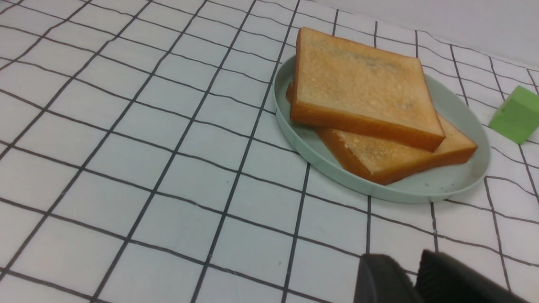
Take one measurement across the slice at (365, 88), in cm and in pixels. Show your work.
True size ≈ 11.3 cm
Opposite edges: (294, 73), (432, 103)
Size in the image = √((432 - 294)² + (103 - 73)²) = 141 px
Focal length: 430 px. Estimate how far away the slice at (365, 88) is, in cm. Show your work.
Distance from the camera = focal length × true size / size in the image = 430 × 11.3 / 141 = 34.5 cm
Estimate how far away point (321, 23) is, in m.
0.48
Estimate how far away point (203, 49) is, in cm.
39.1
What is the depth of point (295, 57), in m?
0.37
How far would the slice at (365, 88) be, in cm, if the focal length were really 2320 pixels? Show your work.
Distance from the camera = focal length × true size / size in the image = 2320 × 11.3 / 141 = 185.9 cm
